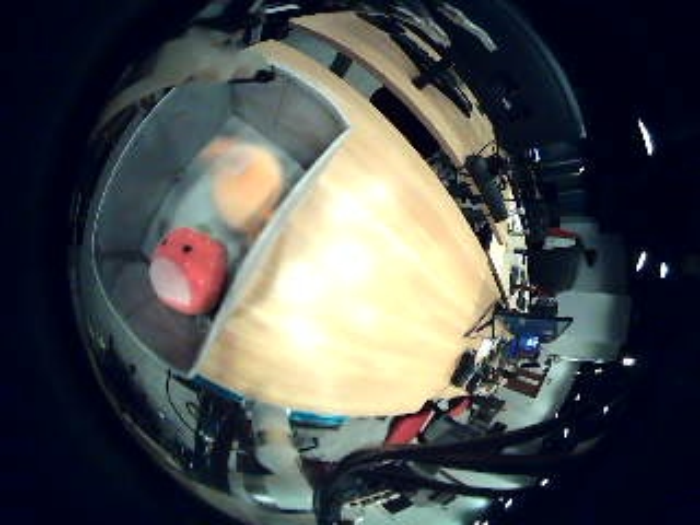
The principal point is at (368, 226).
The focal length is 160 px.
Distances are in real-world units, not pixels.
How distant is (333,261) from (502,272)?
1.132 metres

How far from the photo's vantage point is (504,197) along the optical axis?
0.665 metres

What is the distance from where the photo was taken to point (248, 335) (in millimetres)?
226

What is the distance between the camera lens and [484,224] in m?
1.196

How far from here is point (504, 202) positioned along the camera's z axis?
18.99 inches

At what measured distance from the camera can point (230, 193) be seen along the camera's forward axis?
169 millimetres

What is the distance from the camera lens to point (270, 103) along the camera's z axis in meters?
0.171

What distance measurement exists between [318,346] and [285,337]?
7.0 cm

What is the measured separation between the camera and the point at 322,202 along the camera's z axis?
303 millimetres

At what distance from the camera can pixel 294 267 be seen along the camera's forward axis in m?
0.276

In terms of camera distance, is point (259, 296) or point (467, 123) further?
point (467, 123)

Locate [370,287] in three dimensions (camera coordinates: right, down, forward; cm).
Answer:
(1.2, 10.7, 35.0)

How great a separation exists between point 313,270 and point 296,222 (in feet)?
0.306

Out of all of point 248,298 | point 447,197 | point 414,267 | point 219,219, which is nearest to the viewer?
point 219,219

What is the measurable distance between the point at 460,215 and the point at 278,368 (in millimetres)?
680

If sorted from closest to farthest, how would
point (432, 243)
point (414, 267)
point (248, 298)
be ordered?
point (248, 298), point (414, 267), point (432, 243)

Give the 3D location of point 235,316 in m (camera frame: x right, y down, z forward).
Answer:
(-0.227, 0.135, 0.219)

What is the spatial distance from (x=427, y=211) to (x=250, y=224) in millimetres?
421

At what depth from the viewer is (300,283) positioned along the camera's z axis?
0.920 feet

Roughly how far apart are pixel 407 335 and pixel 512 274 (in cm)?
120.3

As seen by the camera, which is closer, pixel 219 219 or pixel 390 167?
pixel 219 219

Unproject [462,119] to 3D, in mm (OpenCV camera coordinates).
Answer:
(388, -476, 494)
